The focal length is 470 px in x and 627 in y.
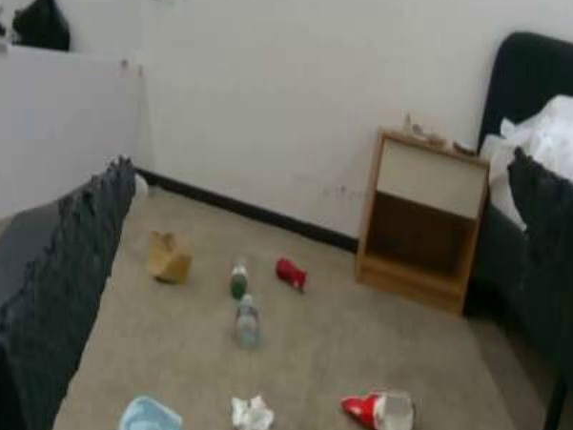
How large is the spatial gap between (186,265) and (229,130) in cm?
79.2

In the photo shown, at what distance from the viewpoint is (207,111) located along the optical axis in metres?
2.06

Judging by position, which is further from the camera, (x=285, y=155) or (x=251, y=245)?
(x=285, y=155)

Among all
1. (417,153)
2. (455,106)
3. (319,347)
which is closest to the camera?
(319,347)

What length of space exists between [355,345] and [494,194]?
670mm

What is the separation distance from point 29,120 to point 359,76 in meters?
1.24

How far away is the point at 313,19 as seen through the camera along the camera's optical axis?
1926 mm

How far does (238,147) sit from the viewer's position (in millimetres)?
2053

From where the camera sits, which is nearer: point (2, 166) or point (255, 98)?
point (2, 166)

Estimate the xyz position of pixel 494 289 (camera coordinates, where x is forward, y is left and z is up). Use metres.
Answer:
(1.676, -0.746, -0.198)

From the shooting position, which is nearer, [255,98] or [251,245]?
[251,245]

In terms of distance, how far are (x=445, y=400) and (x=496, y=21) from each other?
47.05 inches

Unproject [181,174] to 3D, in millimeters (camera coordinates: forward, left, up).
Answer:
(2109, 478, 143)

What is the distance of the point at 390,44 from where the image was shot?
6.192 feet

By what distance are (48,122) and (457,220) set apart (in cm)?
148.3

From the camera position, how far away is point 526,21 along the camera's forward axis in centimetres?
178.4

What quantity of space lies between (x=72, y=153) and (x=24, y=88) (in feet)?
1.05

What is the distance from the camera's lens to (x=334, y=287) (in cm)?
163.0

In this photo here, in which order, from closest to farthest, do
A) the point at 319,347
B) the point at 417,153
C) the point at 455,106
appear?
the point at 319,347 → the point at 417,153 → the point at 455,106

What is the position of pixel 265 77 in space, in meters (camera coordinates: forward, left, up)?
(1.994, 0.092, 0.450)

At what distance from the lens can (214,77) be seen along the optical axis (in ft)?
6.67

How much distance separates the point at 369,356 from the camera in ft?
4.22

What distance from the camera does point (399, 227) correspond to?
6.050 feet
